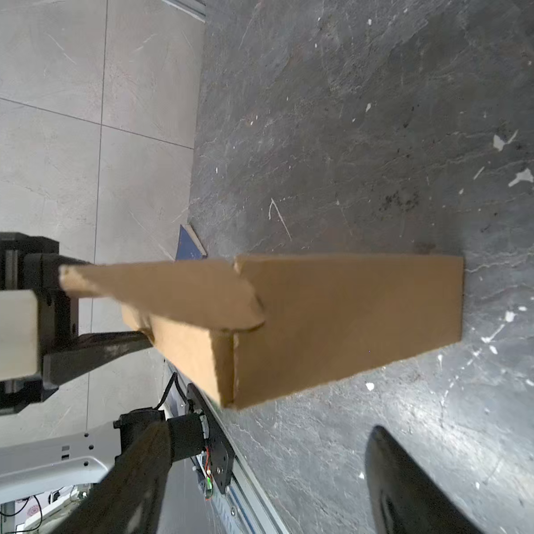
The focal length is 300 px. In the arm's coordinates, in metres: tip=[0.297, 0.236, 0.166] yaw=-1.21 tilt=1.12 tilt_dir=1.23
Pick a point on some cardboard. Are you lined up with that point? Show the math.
Cardboard: at (334, 334)
Going straight down, the gripper lands at: (483, 380)
Gap right in the picture ≈ -0.011 m
Gap up in the picture ≈ 0.028 m
Picture right, in the arm's axes = (cos(yaw), sin(yaw)) = (cos(-1.21), sin(-1.21)) = (0.353, -0.936)
Picture up, in the arm's axes = (-sin(yaw), cos(yaw)) = (0.936, 0.353)
Move = gap right × picture right + gap up × picture up = -0.011 × (0.353, -0.936) + 0.028 × (0.936, 0.353) = (0.022, 0.020) m
Target = tip + move = (0.297, 0.236) + (0.022, 0.020) = (0.319, 0.256) m
Length of the move = √(0.022² + 0.020²) = 0.030 m
Lined up (within 0.02 m)? 0.030 ≥ 0.02, so no
